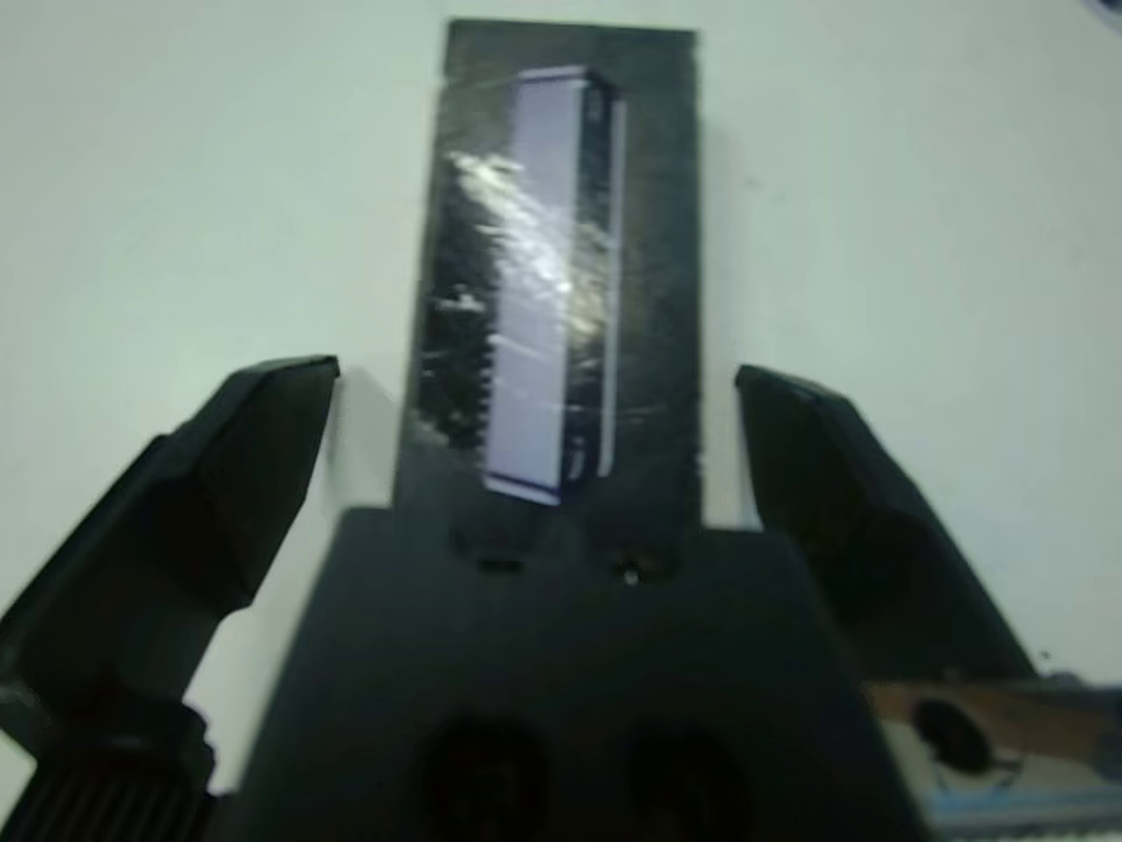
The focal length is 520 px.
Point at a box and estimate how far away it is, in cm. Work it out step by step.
Position in the image: (551, 411)
Opposite edges: (421, 277), (698, 304)
Size in the image = sqrt((698 - 421)**2 + (304 - 277)**2) = 278 px
Physical size ~ 5.0 cm
Distance = focal length * physical size / size in the image = 520 * 5.0 / 278 = 9.4 cm
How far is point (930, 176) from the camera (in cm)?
12.7
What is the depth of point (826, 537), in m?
0.075
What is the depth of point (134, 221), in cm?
12.6
